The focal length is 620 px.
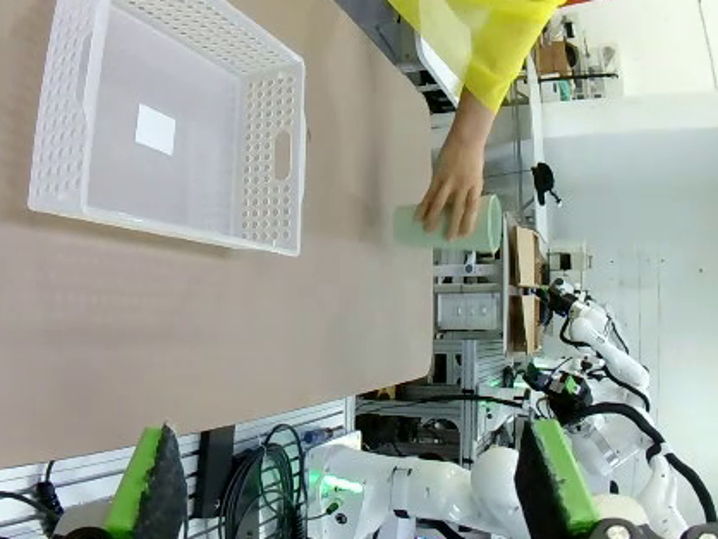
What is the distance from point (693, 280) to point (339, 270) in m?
4.194

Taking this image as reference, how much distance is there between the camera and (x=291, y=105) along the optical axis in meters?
0.633

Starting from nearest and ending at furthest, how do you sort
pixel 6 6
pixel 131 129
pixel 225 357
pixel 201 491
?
pixel 6 6 → pixel 131 129 → pixel 225 357 → pixel 201 491

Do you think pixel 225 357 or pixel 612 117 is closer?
pixel 225 357

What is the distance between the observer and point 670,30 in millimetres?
3676

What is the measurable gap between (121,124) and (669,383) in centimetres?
467.9

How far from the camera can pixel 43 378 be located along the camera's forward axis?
0.409 meters

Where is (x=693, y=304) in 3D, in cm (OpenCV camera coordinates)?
(250.4, 26.5, 420.8)

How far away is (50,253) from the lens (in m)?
0.419

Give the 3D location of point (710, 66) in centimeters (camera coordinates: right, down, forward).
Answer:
(237.6, -136.1, 358.3)

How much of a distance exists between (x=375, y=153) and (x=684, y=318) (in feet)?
13.392

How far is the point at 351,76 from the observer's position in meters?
0.913

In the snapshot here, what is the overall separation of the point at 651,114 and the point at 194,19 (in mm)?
4002

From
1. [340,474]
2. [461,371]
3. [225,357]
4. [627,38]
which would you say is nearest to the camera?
[225,357]

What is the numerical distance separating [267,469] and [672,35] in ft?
13.264

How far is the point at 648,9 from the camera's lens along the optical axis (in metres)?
3.732

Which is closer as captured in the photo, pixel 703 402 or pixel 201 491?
pixel 201 491

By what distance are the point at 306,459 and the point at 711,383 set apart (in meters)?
4.109

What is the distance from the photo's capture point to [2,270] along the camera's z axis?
378 millimetres

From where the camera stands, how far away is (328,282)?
2.732ft

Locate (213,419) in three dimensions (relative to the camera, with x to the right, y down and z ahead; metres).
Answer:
(-0.144, 0.150, 0.596)

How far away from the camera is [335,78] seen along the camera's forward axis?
864 millimetres

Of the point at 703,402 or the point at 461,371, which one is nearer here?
the point at 461,371
